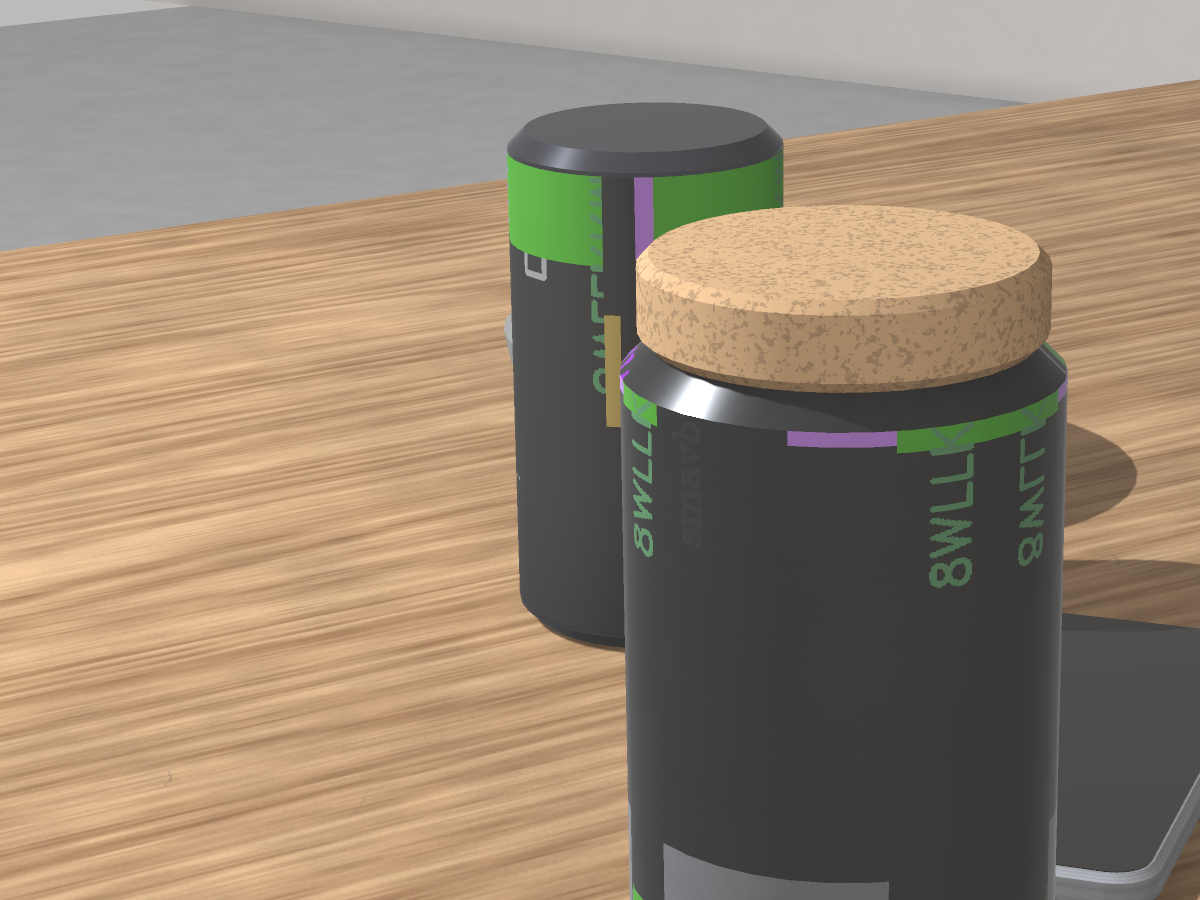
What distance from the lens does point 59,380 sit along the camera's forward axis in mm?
1001

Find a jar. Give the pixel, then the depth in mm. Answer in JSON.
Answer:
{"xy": [843, 559], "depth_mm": 500}

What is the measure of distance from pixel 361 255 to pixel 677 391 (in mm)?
650

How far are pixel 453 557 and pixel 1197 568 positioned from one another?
192 millimetres

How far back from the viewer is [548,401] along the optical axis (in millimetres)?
756

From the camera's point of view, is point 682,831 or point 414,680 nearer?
point 682,831

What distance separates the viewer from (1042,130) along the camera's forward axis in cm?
133.1

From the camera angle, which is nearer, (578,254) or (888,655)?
(888,655)

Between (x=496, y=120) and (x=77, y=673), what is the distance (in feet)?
11.999

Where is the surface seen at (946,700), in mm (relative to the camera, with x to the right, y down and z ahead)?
(55, 40, 510)

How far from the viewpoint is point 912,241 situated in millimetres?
527

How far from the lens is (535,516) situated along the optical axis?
0.770m

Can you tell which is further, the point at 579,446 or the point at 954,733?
the point at 579,446

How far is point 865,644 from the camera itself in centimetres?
50.4

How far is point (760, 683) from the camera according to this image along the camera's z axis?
0.510 meters

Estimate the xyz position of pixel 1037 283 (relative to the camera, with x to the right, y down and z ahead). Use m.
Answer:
(0.070, -0.027, 0.507)

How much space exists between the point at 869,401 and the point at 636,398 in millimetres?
41

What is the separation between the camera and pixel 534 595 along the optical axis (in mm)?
778
